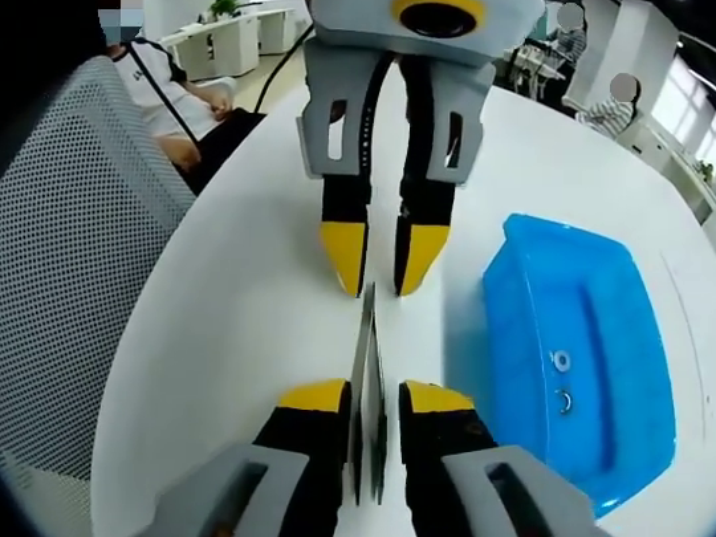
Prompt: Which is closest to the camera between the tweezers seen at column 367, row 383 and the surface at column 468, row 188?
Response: tweezers seen at column 367, row 383

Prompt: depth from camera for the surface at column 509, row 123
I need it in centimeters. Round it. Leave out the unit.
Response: 35

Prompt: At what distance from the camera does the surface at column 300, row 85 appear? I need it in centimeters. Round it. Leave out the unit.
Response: 36

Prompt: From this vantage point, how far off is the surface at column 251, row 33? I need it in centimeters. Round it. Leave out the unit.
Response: 213

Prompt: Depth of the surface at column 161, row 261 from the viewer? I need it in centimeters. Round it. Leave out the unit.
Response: 17

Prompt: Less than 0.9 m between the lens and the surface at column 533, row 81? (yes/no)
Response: No

